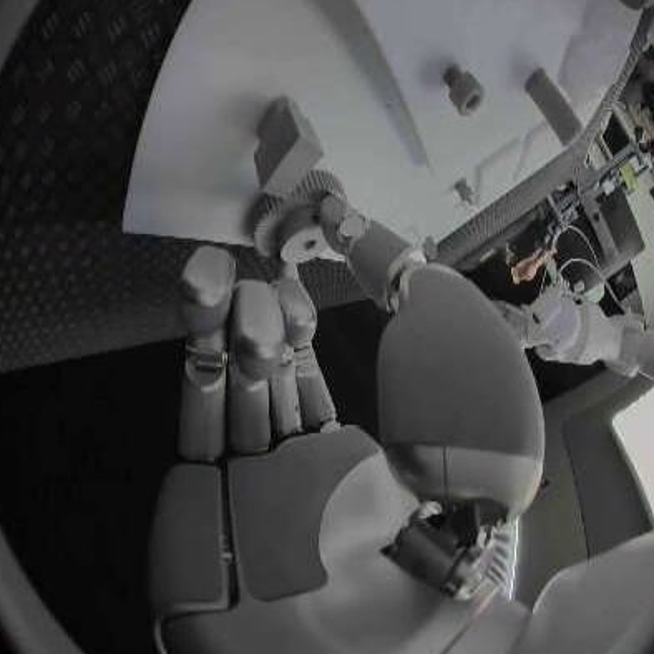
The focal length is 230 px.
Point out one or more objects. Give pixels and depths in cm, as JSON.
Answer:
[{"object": "small toothed gear", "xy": [294, 226], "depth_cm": 11.0}, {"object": "small grey block", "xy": [281, 140], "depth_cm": 6.2}]

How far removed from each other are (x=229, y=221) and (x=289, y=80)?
2.87 inches

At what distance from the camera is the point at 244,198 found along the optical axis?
10.5cm

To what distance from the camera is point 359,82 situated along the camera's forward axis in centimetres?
6.8

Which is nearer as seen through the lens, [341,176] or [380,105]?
[380,105]

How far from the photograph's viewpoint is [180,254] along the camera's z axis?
12.7 centimetres

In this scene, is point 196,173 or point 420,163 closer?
point 196,173

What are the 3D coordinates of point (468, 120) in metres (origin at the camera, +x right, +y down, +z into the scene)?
(0.082, -0.095, 0.091)

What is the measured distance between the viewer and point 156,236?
0.106m

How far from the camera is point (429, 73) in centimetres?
5.8

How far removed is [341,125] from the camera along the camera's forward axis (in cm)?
8.7

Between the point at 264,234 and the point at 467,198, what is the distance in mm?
189

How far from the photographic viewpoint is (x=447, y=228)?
29.6 centimetres

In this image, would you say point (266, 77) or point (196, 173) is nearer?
point (266, 77)

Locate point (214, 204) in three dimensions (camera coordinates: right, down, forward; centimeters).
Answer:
(-5.8, -4.8, 9.9)

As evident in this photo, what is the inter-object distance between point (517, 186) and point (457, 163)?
0.254 metres

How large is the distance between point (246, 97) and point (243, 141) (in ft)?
0.058

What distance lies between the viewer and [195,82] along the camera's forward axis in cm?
4.6
